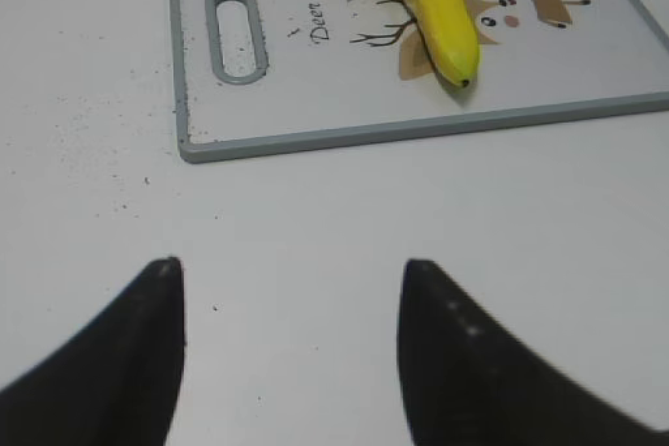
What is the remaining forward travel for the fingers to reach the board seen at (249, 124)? 30.7 centimetres.
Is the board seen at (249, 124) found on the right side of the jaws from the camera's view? No.
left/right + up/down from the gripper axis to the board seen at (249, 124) 2.4 centimetres left and 7.0 centimetres down.
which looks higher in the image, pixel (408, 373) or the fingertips The fingertips.
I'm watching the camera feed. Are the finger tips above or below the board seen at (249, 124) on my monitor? Below.
